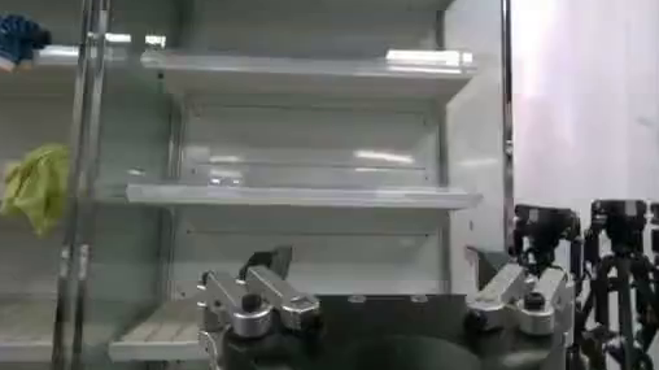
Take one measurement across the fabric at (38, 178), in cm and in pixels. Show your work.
True span ~ 20.1 cm
Endpoints: (29, 223), (45, 144)
Span in the image = sqrt((45 - 29)**2 + (223 - 144)**2) = 81 px
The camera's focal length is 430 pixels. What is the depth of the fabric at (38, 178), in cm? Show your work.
Depth = focal length * true span / span in the image = 430 * 20.1 / 81 = 106.7 cm
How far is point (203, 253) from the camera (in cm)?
137.7
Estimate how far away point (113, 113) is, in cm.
100.2
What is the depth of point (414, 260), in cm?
143.6
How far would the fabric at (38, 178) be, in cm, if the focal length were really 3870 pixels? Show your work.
Depth = focal length * true span / span in the image = 3870 * 20.1 / 81 = 960.3 cm
